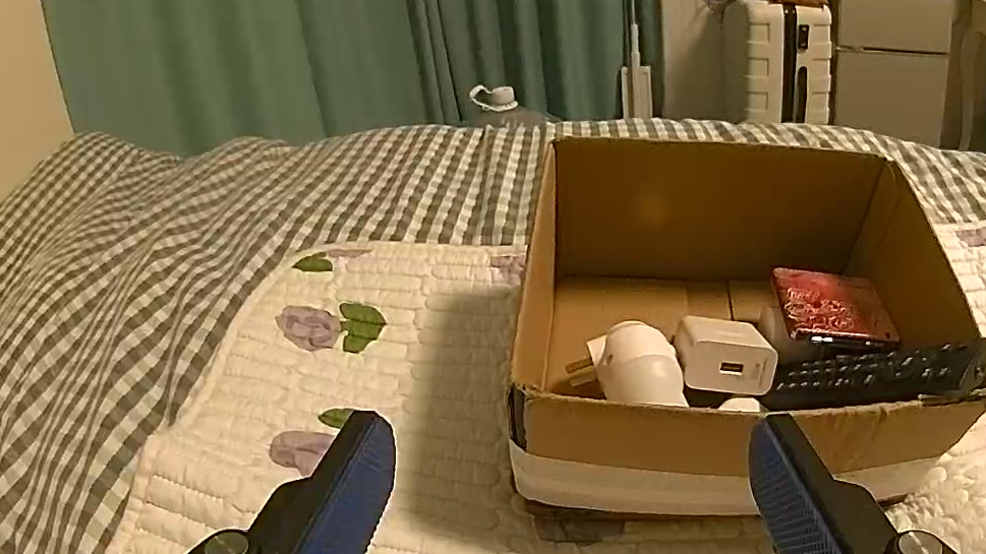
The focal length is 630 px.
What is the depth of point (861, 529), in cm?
7.7
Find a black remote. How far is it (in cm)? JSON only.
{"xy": [882, 373], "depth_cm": 26.5}
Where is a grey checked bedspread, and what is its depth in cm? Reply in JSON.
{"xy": [34, 297], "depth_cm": 39.0}
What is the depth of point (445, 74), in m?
2.301
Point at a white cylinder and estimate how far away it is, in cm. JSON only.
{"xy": [643, 363], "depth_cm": 32.1}
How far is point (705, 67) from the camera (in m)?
2.170
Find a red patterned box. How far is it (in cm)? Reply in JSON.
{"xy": [831, 304], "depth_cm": 34.6}
